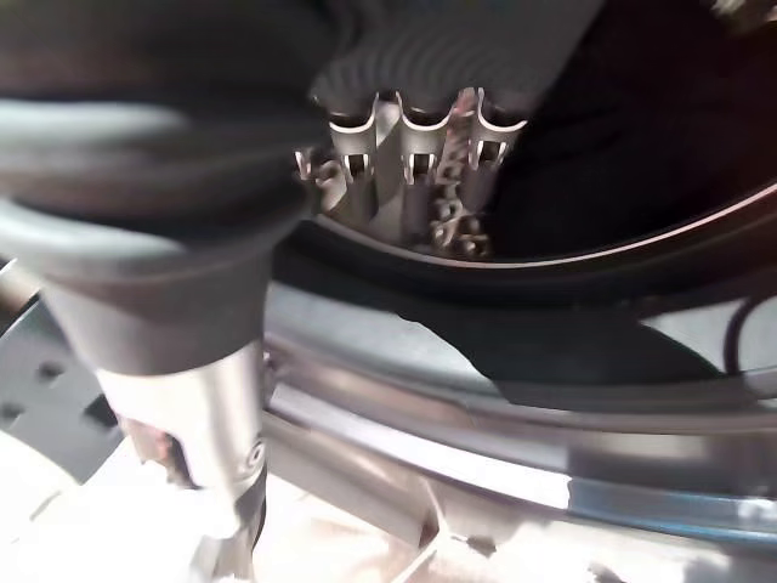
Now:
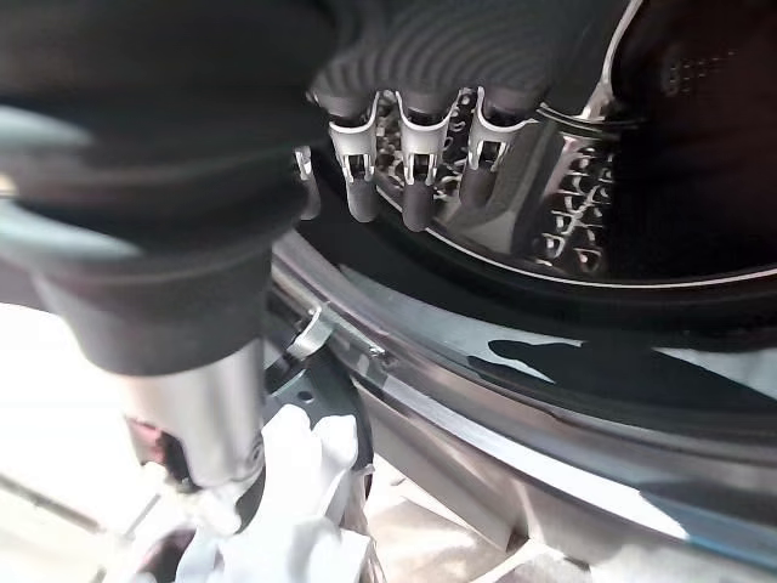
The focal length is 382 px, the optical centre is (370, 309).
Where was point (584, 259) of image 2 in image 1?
[472, 246]
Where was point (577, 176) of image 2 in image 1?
[456, 166]
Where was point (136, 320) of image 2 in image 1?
on the gripper
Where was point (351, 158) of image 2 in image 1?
on the gripper
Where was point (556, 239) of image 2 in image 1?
[444, 228]
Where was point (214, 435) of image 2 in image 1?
on the gripper
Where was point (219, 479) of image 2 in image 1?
on the gripper
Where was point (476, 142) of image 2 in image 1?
on the gripper
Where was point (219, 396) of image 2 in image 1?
on the gripper
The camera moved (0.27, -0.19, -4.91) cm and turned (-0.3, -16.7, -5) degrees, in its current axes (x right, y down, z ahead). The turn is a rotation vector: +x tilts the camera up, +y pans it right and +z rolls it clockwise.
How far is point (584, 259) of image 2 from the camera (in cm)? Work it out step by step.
Same point in image 1: (472, 246)
Lens distortion: small
Without the rotation = (472, 246) rotated by (0.3, 16.7, 5) degrees = (612, 251)
Parallax in x = 612 - 584 = 28 px
Pixels from centre = 612 - 370 = 242 px
Depth = (focal length * move right - pixels from centre * move ahead) / parallax = (382 * 0.27 - 242 * (-4.91)) / 28 = (103.14 - (-1188.22)) / 28 = 1291.36 / 28 = 46.1 cm
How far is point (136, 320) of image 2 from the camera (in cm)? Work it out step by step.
Same point in image 1: it moves with the camera, so can't triangulate
Depth by eye: about 5.8 cm
